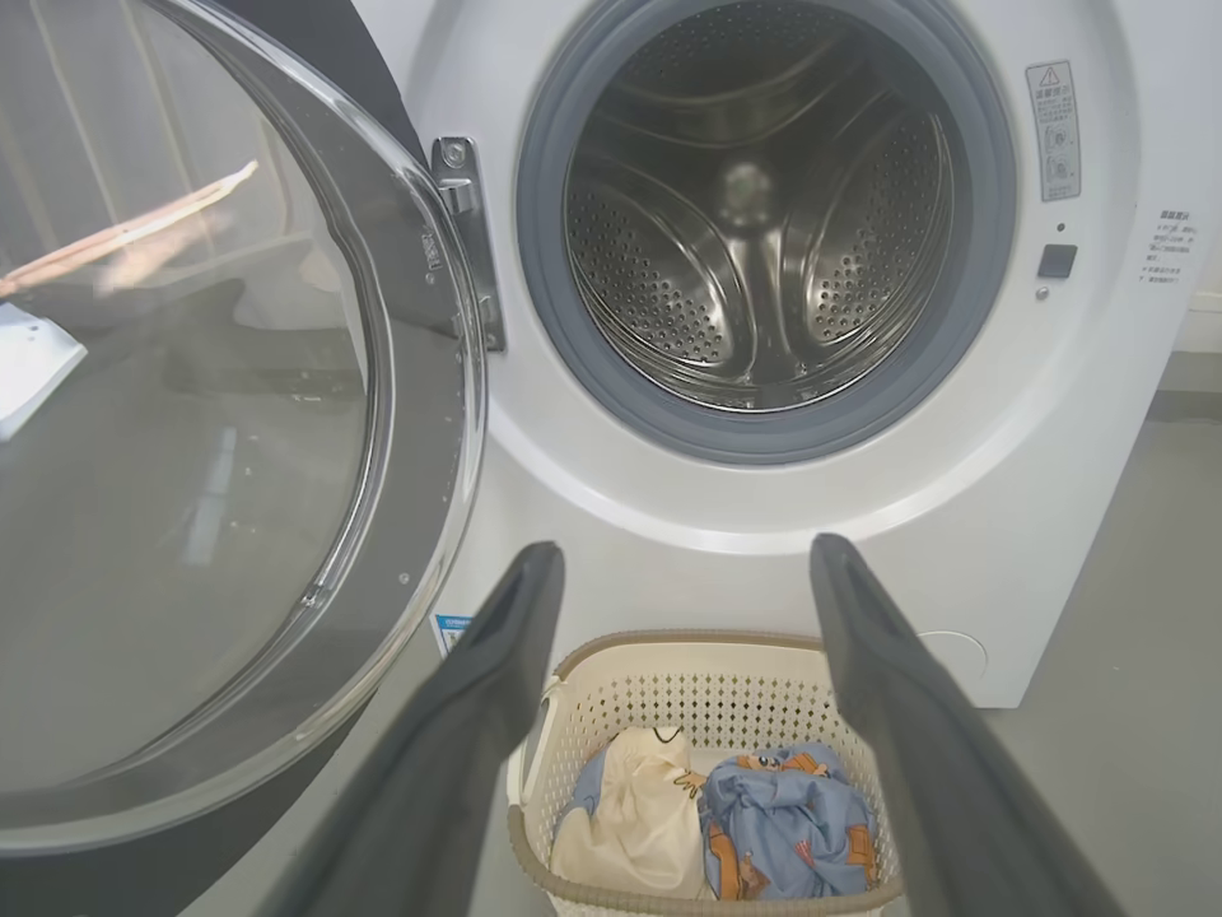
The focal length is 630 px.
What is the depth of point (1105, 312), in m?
0.426
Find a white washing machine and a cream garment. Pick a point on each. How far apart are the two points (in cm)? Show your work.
White washing machine: at (973, 231), depth ~ 41.5 cm
Cream garment: at (628, 848), depth ~ 45.2 cm
Offset across the image ~ 49.3 cm
Depth offset = 45.2 - 41.5 = 3.7 cm
Distance = sqrt(offset across the image**2 + depth offset**2) = sqrt(49.3**2 + 3.7**2) = 49.4 cm
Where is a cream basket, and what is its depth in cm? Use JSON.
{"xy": [735, 685], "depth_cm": 57.5}
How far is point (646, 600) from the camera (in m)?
0.561
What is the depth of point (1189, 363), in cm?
129.4
